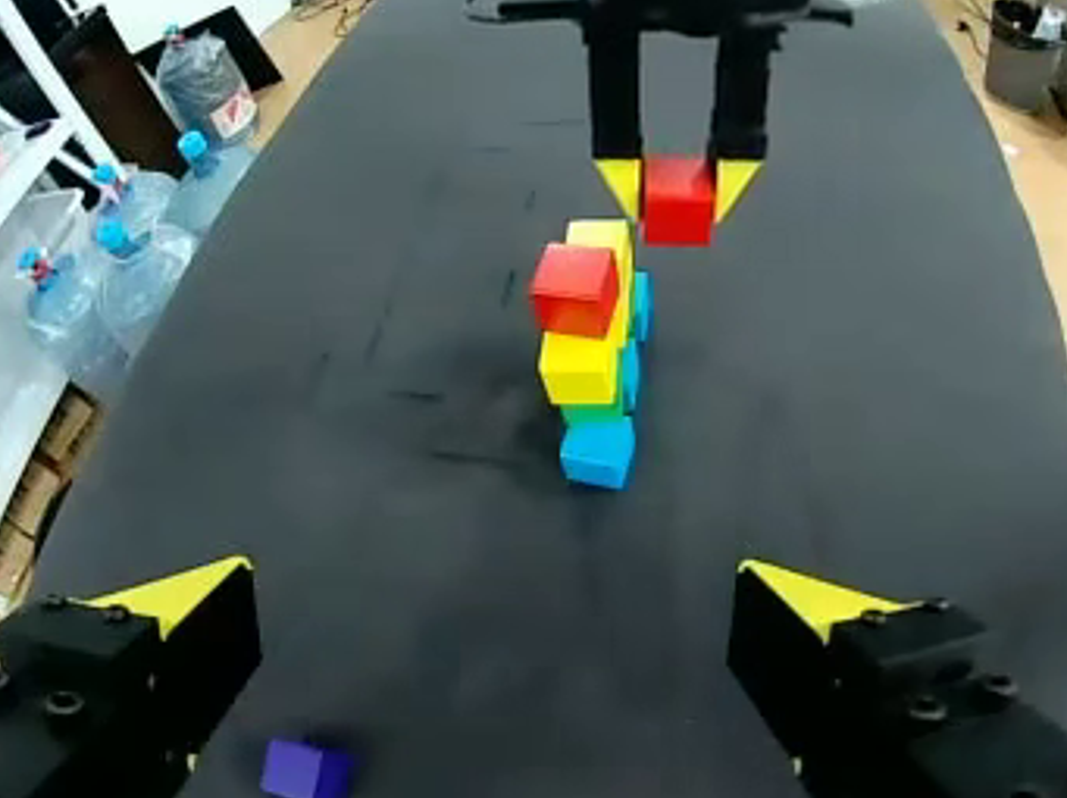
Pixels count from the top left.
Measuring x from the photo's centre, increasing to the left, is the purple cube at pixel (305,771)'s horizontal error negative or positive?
Positive
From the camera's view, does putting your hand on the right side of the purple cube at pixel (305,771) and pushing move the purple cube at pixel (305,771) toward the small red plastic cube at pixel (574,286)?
No
